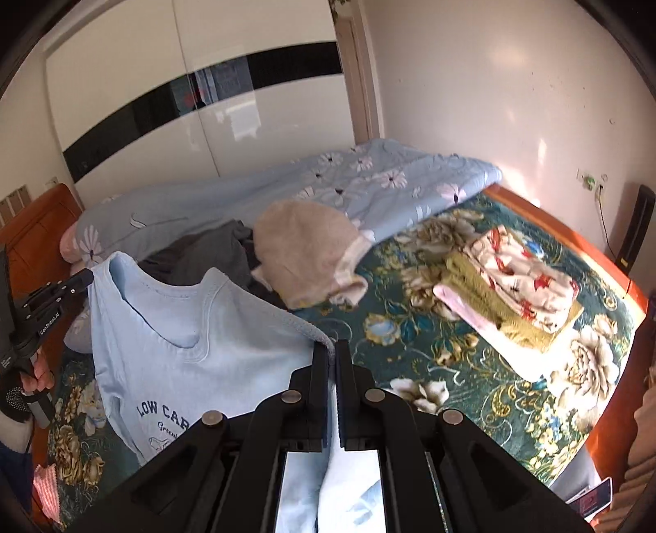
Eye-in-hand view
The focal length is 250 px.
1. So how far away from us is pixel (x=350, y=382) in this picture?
Somewhere near 9 centimetres.
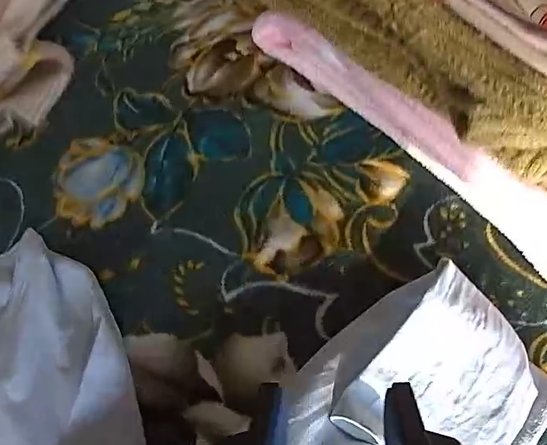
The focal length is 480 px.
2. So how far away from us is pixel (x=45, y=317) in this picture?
Somewhere near 26 centimetres.
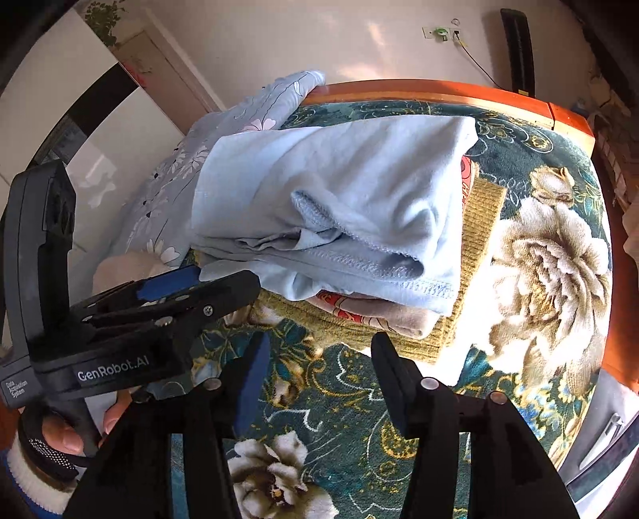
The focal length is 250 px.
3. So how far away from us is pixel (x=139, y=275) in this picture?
Somewhere near 39 centimetres.
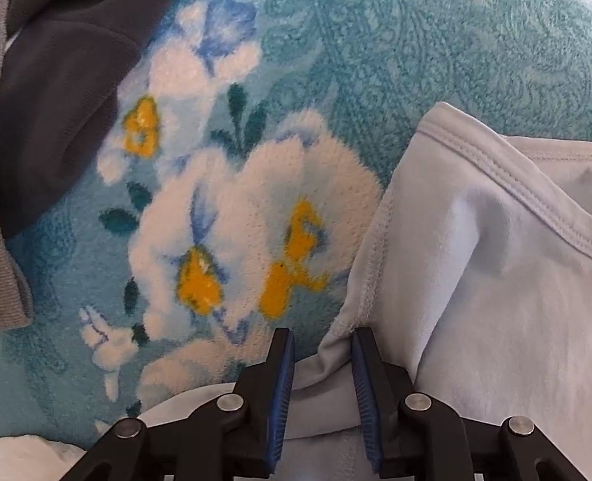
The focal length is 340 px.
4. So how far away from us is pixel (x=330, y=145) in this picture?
Somewhere near 11 centimetres.
